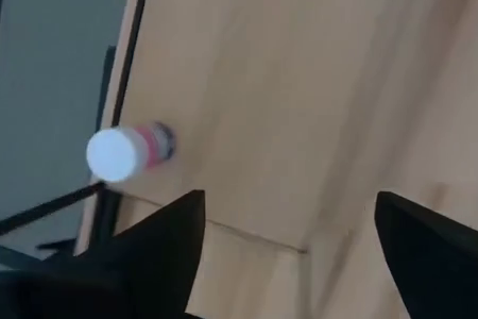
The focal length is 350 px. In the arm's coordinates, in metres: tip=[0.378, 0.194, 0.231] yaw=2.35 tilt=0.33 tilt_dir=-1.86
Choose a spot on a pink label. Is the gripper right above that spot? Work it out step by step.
Pink label: at (150, 143)
Going straight down, the gripper lands at: (314, 158)
Offset right in the picture ≈ -0.122 m
Offset up in the picture ≈ 0.016 m
Picture right, in the arm's axes = (cos(yaw), sin(yaw)) = (cos(2.35), sin(2.35)) = (-0.703, 0.711)
Picture up, in the arm's axes = (-sin(yaw), cos(yaw)) = (-0.711, -0.703)
Move = offset right * picture right + offset up * picture up = -0.122 * (-0.703, 0.711) + 0.016 * (-0.711, -0.703) = (0.074, -0.098) m
Target = tip + move = (0.378, 0.194) + (0.074, -0.098) = (0.452, 0.096) m
Length of the move = sqrt(0.074^2 + (-0.098)^2) = 0.123 m
Lined up (within 0.02 m)? 0.123 >= 0.02, so no
